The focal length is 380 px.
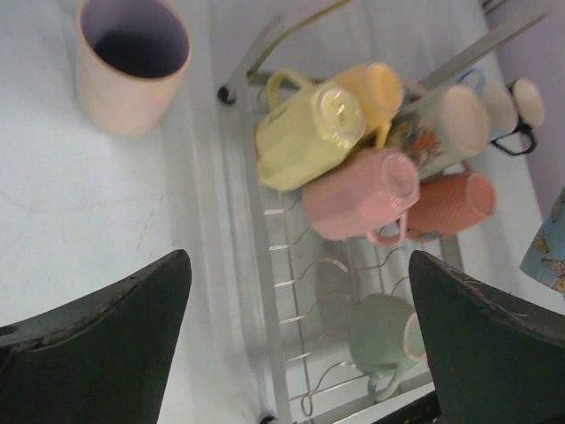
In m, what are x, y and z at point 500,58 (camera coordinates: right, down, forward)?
(0.495, -0.347, 0.829)

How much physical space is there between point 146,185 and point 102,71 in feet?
0.435

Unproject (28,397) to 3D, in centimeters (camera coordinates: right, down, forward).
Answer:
(-4.2, 3.1, 6.4)

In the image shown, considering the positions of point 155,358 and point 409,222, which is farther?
point 409,222

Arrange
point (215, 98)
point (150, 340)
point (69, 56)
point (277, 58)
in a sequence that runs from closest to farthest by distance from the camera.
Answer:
point (150, 340), point (69, 56), point (215, 98), point (277, 58)

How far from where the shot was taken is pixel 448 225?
1.428ft

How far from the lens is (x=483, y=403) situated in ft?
0.284

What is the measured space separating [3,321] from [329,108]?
32.6 cm

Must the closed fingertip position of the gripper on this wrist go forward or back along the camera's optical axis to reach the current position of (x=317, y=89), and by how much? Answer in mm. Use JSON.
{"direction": "forward", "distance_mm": 179}

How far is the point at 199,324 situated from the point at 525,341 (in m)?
0.362

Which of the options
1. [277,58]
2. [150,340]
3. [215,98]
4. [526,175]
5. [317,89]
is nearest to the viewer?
[150,340]

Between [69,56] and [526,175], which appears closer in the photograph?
[69,56]

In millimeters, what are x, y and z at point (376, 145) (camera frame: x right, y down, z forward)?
(102, -72, 406)

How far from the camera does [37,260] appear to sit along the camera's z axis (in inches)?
13.50

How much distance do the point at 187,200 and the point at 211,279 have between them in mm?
89

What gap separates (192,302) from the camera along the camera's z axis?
396mm

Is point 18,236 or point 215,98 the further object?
point 215,98

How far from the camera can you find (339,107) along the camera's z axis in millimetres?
332

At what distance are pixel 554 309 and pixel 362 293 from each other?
474 mm

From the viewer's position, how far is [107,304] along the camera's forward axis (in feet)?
0.310

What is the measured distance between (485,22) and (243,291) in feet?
2.627

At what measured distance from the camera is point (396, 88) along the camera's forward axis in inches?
15.26

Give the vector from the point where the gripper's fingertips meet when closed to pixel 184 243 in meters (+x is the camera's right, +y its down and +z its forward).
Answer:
(-0.109, 0.015, 0.255)

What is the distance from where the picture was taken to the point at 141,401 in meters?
0.107

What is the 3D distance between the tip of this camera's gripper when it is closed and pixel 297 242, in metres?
0.315

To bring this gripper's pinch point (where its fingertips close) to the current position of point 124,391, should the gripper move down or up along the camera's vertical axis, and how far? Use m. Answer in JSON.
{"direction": "down", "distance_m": 0.027}

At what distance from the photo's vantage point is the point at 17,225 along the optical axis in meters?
0.342
